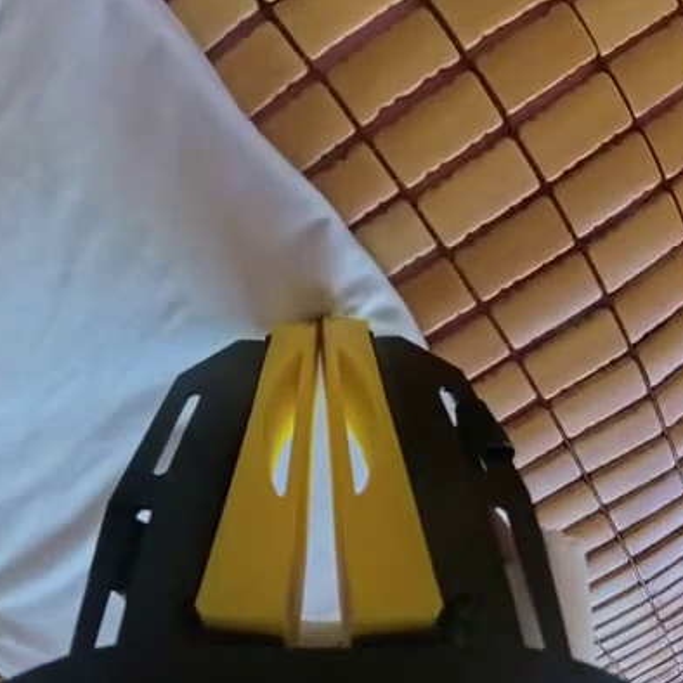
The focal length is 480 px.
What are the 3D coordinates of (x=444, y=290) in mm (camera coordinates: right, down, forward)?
(31, -15, 145)

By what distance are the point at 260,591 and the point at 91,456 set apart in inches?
4.98

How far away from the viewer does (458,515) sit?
0.236 feet

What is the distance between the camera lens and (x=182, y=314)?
0.14 metres

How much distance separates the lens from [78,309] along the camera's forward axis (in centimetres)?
13.8

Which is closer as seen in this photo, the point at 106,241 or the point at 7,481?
the point at 106,241

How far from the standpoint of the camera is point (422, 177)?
13.1 centimetres

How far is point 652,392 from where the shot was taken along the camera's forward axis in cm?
16.1

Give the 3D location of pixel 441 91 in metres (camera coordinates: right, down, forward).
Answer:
(0.028, -0.069, 0.122)

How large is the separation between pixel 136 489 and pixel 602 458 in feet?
0.55

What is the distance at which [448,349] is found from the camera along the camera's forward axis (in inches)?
6.03

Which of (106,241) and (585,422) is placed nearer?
(106,241)

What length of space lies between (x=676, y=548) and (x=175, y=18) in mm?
296

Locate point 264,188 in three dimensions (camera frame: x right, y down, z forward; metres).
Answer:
(-0.021, -0.042, 0.128)

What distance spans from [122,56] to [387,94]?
74 mm

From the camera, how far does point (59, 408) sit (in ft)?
0.50

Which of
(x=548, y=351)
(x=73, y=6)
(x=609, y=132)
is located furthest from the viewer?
(x=548, y=351)

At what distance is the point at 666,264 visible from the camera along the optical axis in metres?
0.14

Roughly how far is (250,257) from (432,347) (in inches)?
2.49

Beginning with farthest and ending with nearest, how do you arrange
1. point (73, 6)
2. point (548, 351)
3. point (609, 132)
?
point (548, 351) → point (609, 132) → point (73, 6)

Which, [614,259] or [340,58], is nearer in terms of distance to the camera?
[340,58]

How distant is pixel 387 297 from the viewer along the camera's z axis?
0.14m

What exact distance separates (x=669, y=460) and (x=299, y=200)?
0.583ft
